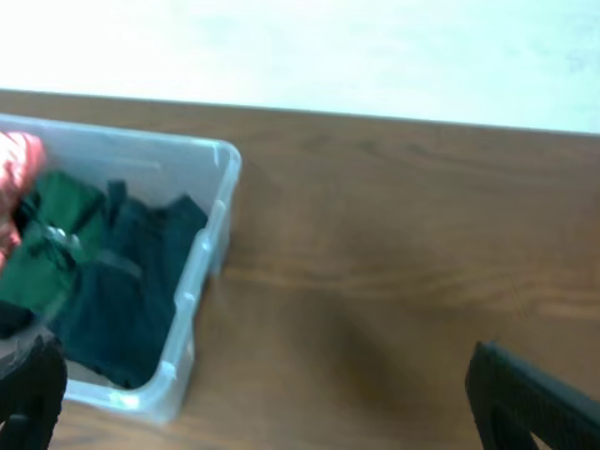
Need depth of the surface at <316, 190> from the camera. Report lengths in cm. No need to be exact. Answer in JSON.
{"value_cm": 58}

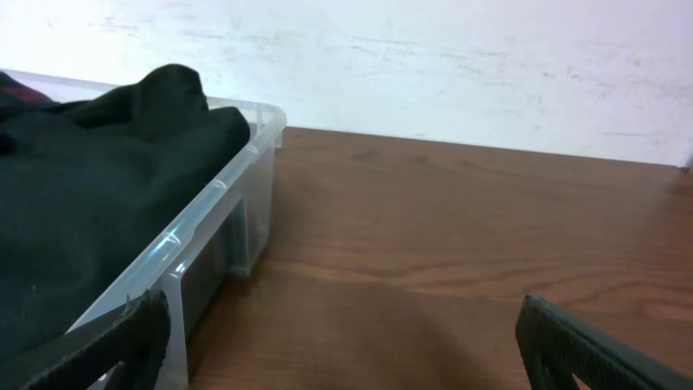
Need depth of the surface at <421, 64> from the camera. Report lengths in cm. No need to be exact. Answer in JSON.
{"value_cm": 54}

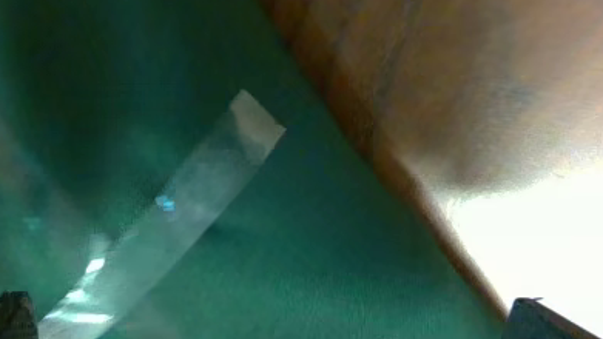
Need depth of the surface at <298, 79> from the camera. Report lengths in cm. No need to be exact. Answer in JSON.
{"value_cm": 11}

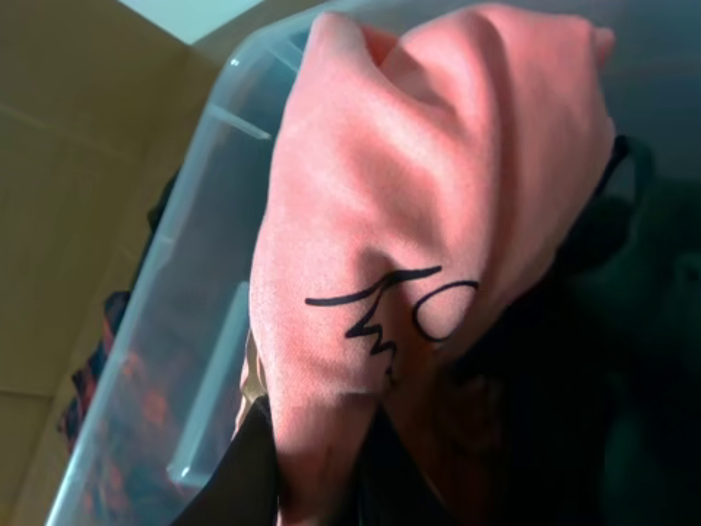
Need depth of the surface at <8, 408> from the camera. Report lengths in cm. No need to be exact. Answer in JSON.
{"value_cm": 64}

